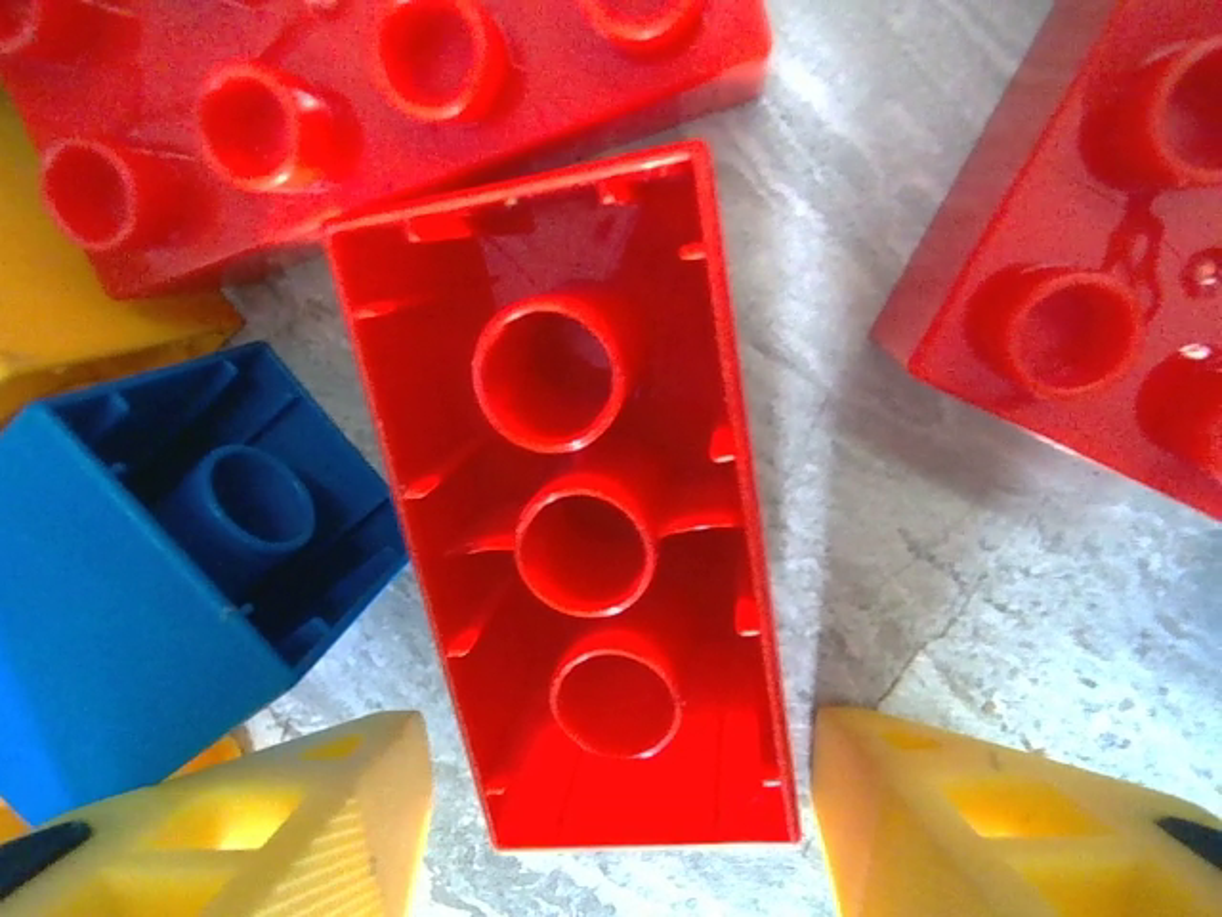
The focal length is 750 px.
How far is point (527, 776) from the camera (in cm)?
8.5
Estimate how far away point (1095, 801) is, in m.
0.065
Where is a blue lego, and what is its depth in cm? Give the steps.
Position in the image: (197, 530)
Edge pixels: (119, 381), (220, 736)
Apparent span = √((220 − 119)² + (736 − 381)²) = 369 px
Real span ≈ 3.3 cm
Distance = focal length × real span ÷ apparent span = 750 × 3.3 ÷ 369 = 6.7 cm
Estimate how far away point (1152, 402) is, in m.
0.057
